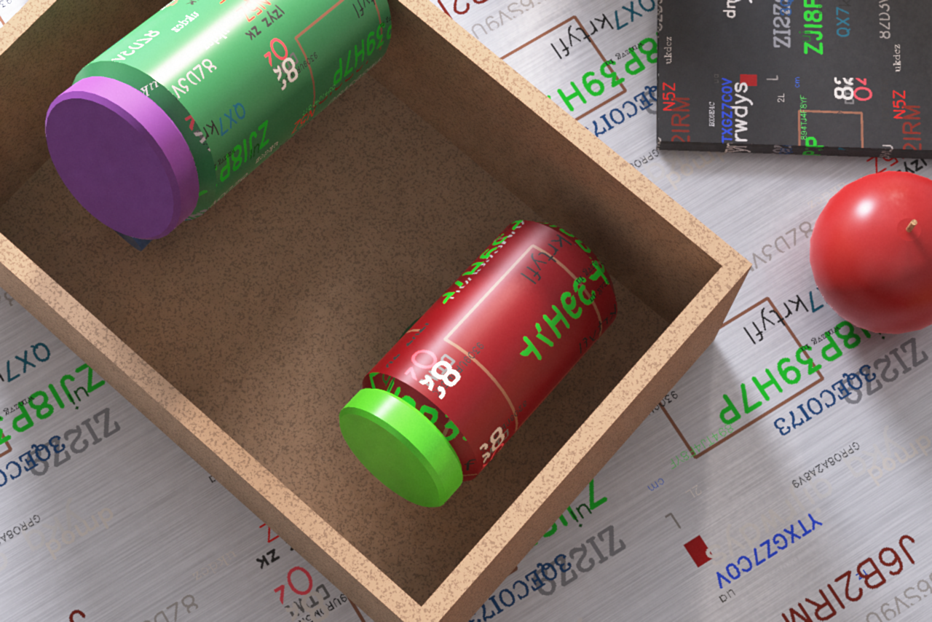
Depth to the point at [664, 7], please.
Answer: The point at [664, 7] sits about 946mm away.
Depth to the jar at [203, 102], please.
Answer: The jar at [203, 102] sits about 748mm away.
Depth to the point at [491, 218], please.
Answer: The point at [491, 218] sits about 924mm away.
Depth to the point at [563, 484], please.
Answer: The point at [563, 484] sits about 788mm away.
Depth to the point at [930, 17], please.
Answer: The point at [930, 17] sits about 946mm away.
